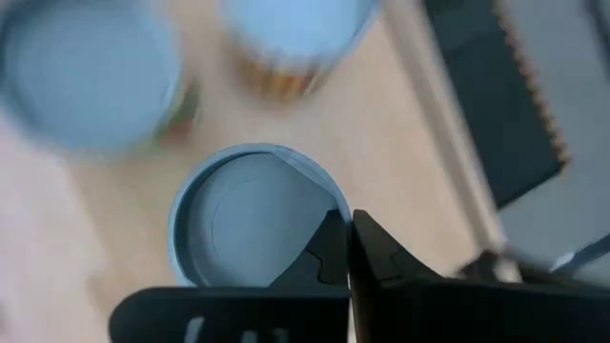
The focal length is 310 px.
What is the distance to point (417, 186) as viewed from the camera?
191 mm

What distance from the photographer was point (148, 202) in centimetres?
20.9

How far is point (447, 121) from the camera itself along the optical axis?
23.4 centimetres

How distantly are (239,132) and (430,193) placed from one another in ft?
0.397

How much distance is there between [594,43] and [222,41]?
149.6cm

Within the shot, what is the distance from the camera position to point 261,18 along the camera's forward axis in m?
0.121

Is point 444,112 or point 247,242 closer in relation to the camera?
point 247,242

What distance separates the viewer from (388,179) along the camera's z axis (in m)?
0.188

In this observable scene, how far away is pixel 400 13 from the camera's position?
0.696ft

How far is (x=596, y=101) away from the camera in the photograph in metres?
1.115

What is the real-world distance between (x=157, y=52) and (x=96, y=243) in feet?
0.507

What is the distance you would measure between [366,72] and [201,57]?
0.311ft

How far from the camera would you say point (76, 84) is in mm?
113

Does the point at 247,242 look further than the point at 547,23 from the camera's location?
No

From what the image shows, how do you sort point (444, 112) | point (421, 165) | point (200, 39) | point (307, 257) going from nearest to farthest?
point (307, 257)
point (200, 39)
point (421, 165)
point (444, 112)

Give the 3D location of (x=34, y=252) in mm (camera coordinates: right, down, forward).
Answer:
(-178, 51, 197)

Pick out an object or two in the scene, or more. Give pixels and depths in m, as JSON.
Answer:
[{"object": "can", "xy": [253, 214], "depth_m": 0.113}]

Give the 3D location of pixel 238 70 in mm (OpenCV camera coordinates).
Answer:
(-41, -58, 173)
